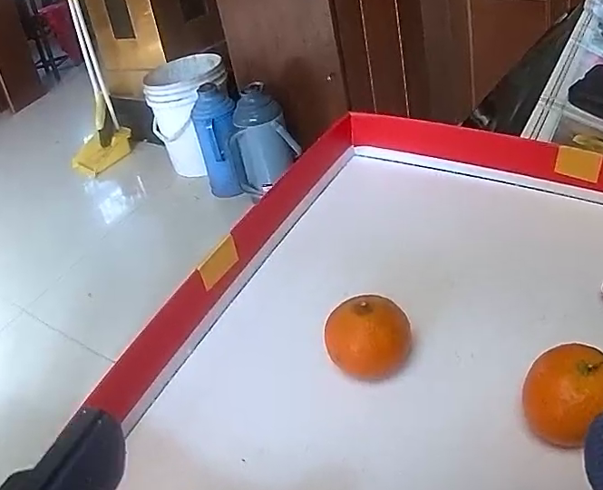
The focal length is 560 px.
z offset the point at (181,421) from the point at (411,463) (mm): 28
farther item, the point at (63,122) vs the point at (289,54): point at (63,122)
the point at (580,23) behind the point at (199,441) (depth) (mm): 292
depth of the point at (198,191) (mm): 1899
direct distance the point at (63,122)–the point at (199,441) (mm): 2948
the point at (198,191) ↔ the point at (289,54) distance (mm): 583
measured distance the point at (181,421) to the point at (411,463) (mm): 88
